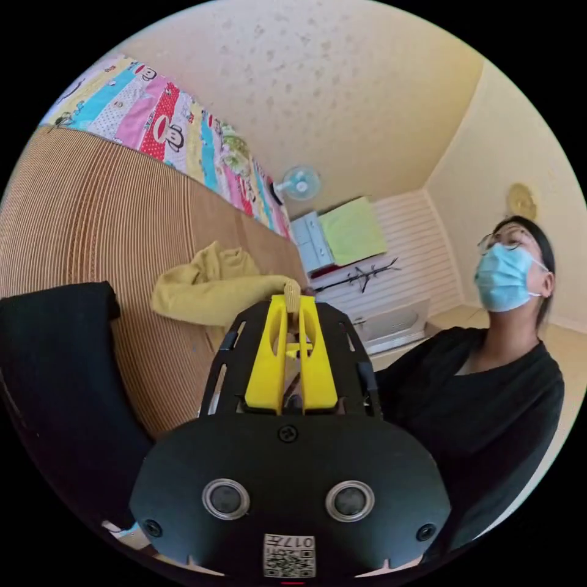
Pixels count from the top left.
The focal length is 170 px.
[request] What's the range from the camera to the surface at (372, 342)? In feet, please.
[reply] 8.6
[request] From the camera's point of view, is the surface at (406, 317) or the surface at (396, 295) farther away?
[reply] surface at (396, 295)
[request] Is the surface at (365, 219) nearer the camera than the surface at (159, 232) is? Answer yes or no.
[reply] no
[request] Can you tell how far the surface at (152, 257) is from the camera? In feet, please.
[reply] 1.1
